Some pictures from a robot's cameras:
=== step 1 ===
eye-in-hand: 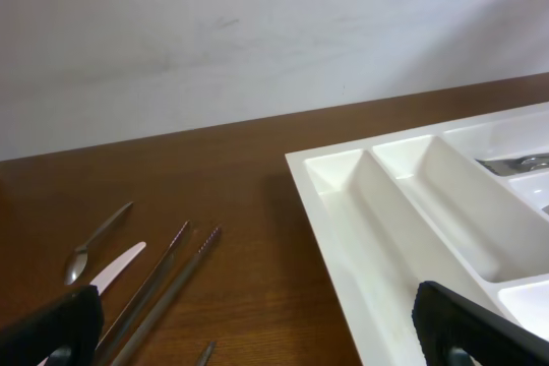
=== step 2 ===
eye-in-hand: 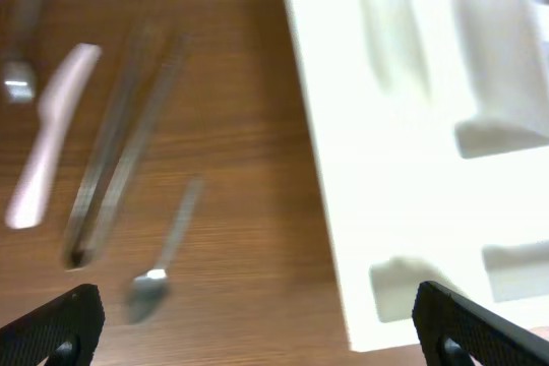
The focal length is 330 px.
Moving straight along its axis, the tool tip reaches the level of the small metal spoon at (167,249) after sixteen centimetres.
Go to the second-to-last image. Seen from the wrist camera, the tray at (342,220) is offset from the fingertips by nine centimetres to the right.
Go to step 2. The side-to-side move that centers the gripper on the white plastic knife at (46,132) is twenty centimetres to the left.
